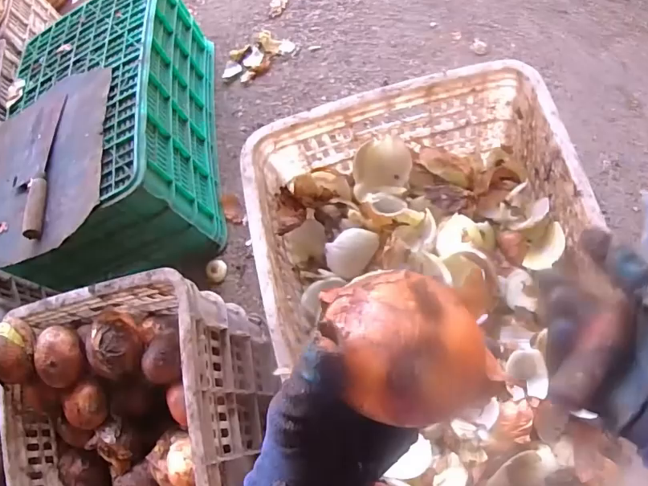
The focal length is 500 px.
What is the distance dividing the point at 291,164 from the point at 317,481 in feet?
1.475

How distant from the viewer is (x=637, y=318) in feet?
0.847

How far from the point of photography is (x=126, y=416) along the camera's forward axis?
62.2cm

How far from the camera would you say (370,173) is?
63.7cm

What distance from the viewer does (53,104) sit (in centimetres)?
72.8

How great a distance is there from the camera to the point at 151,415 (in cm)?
62.9

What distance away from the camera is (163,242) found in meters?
0.826

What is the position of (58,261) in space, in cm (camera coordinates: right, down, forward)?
(-42.9, 0.7, 71.2)

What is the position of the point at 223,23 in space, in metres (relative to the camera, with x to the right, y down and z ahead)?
(-0.255, -0.507, 1.055)

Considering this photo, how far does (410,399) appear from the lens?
0.219 m

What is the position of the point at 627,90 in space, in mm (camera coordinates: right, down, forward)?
(552, -324, 794)

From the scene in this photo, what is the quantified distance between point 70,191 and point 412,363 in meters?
0.612

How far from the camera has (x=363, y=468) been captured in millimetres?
266

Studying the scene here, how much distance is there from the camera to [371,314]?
0.772 ft
